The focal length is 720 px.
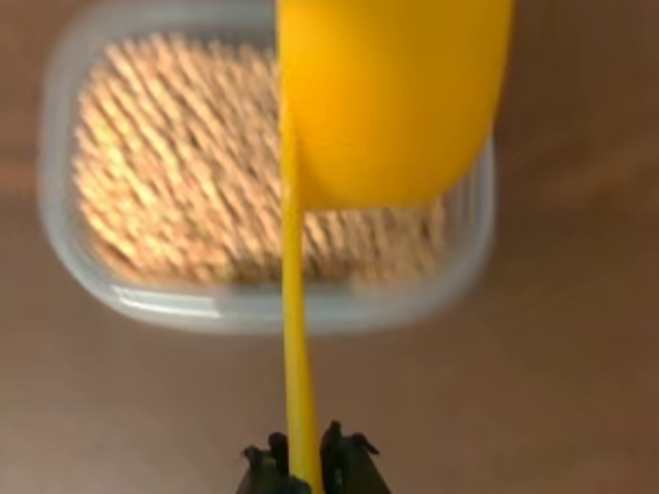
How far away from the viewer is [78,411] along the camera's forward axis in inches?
11.84

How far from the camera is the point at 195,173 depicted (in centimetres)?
26.4

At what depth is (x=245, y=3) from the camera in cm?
26.4

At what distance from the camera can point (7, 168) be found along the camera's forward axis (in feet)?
1.035

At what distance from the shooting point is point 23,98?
322 mm

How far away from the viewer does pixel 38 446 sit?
0.973 feet

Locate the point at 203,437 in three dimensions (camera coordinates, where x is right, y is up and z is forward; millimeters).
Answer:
(-54, -82, 305)

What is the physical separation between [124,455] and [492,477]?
15.9 centimetres

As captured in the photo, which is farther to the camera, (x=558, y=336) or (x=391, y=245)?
(x=558, y=336)

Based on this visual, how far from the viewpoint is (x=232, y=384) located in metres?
0.310

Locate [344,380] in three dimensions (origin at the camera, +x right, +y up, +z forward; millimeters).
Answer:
(6, -59, 315)

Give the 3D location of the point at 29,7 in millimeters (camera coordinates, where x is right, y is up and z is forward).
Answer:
(-142, 113, 330)

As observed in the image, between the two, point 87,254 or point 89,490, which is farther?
point 89,490

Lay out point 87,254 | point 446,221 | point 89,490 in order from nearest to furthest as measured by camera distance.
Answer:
point 87,254 < point 446,221 < point 89,490

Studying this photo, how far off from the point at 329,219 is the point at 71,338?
4.92 inches

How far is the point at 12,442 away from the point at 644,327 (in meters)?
0.285

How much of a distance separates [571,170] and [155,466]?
0.764 feet

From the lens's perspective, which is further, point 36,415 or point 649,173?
point 649,173

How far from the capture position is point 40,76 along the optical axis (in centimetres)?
32.5

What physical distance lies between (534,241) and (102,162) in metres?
0.196

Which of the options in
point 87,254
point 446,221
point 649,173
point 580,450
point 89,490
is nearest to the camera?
point 87,254

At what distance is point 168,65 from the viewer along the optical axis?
269 mm
